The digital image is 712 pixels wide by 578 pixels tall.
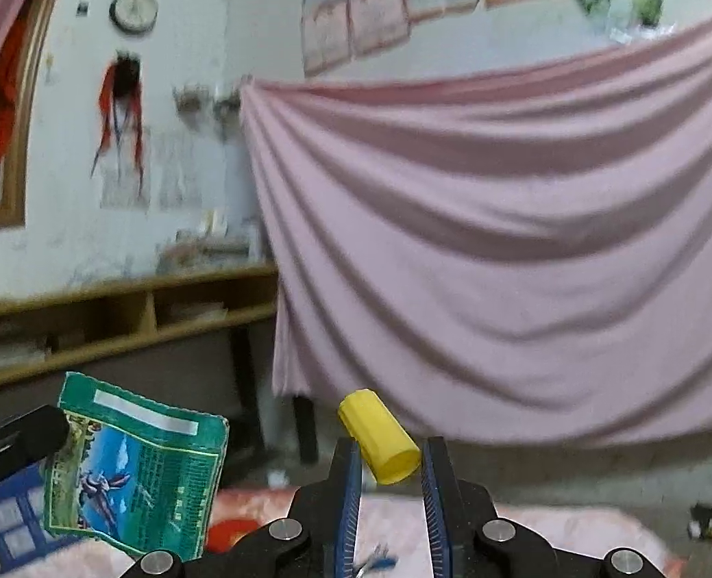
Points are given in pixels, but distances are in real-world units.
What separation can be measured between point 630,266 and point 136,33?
1.71 m

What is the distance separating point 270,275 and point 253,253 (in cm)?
14.0

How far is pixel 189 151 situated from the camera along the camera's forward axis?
4.617ft

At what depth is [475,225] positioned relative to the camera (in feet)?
3.27

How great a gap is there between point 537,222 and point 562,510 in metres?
0.78

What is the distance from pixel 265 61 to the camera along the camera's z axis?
1.41 metres

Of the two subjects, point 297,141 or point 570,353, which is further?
point 297,141

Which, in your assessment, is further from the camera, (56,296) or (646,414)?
(646,414)

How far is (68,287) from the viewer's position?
1.03 metres

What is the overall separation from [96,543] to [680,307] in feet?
3.54

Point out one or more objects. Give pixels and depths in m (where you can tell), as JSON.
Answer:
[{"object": "green wrapper", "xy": [136, 476]}, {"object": "yellow cap", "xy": [379, 437], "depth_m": 0.115}]

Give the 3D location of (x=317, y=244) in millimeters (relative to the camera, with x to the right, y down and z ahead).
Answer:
(-110, -129, 1203)

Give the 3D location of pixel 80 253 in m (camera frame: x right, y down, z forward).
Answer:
(-0.828, -0.132, 1.070)

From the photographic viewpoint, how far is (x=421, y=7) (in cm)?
106.9

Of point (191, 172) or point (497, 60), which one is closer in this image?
point (497, 60)

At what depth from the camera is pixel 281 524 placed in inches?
2.91

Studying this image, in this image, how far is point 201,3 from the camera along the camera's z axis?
4.547ft

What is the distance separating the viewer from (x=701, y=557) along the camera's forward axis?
574 mm
